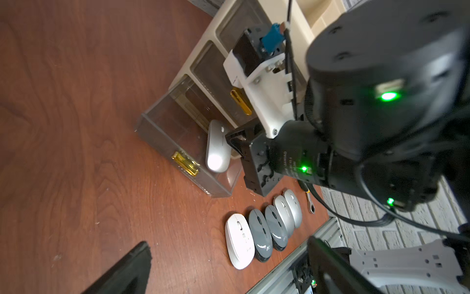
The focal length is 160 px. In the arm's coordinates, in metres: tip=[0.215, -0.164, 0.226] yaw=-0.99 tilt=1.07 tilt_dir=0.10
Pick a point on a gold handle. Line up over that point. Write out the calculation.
Gold handle: pixel (186, 163)
Where the gripper would land: (139, 236)
Gap right in the image ≈ 0.035 m
Gap up in the image ≈ 0.097 m
Image right, in the arm's axes = (cos(yaw), sin(yaw)) = (cos(-0.99), sin(-0.99)) = (0.549, -0.836)
Image up, in the arm's axes = (-sin(yaw), cos(yaw)) = (0.836, 0.549)
Move = gap right × image right + gap up × image up = 0.035 × (0.549, -0.836) + 0.097 × (0.836, 0.549) = (0.100, 0.024) m
Goal = tip + move = (0.215, -0.164) + (0.100, 0.024) = (0.315, -0.140) m
Length of the move = √(0.100² + 0.024²) = 0.103 m
Lined up to begin with (within 0.02 m)? 0.103 ≥ 0.02, so no
